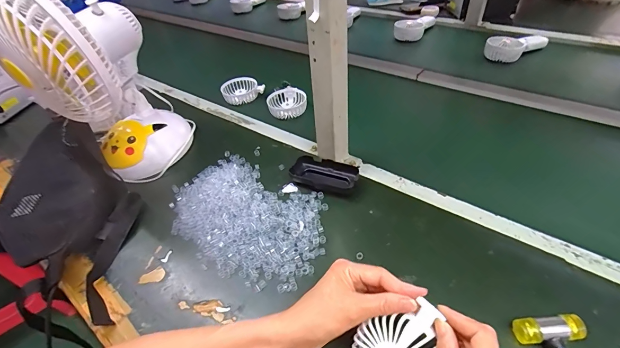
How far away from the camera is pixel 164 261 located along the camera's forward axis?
1.546 ft

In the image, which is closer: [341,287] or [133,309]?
[341,287]

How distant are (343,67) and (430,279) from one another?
31.0 cm

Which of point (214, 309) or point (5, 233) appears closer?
point (214, 309)

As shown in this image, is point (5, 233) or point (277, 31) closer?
point (5, 233)

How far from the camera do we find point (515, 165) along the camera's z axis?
73.4 centimetres

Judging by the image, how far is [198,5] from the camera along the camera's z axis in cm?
148.2

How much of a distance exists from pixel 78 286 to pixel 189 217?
0.553 feet

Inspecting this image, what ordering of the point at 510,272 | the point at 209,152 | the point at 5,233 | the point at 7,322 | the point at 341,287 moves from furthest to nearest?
the point at 7,322
the point at 209,152
the point at 5,233
the point at 510,272
the point at 341,287

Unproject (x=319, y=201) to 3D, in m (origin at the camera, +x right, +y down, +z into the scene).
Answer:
(0.014, 0.043, 0.510)

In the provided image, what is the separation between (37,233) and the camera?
1.512ft

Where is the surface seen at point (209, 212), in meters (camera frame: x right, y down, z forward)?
(-0.155, 0.060, 0.508)

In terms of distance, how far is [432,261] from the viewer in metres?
0.425

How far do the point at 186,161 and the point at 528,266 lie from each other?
0.566 meters

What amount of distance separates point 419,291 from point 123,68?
540 millimetres

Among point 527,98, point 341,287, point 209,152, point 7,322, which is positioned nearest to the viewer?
point 341,287

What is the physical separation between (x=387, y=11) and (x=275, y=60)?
1.440ft

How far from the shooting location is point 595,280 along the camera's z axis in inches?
15.17

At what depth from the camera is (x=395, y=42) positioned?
101.8 cm

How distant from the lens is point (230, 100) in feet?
2.608

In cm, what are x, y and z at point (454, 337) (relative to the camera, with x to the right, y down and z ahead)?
(12.5, 14.1, 28.3)

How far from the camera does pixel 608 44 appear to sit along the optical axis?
83.2cm

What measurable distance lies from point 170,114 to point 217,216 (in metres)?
0.286
